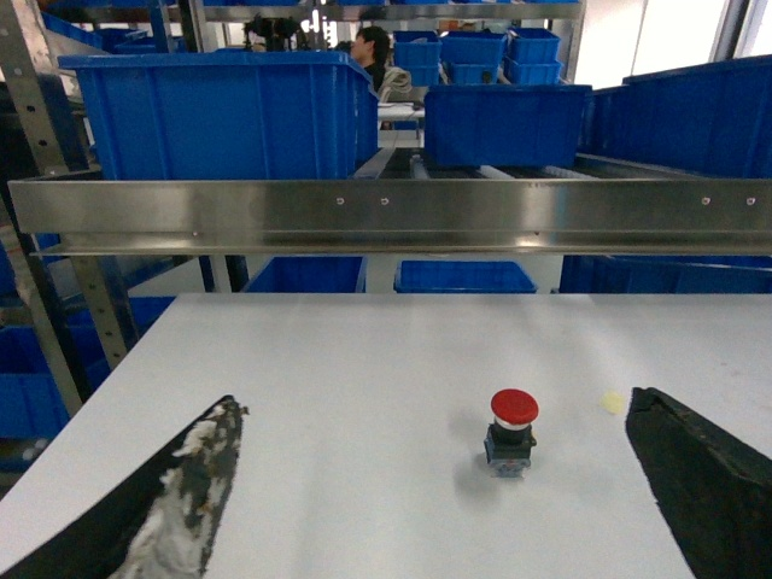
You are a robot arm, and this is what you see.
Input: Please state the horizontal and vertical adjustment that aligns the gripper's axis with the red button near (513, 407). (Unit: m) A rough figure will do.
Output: right: 0.09m, down: 0.20m
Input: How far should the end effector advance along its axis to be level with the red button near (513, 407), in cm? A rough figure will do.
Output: 22cm
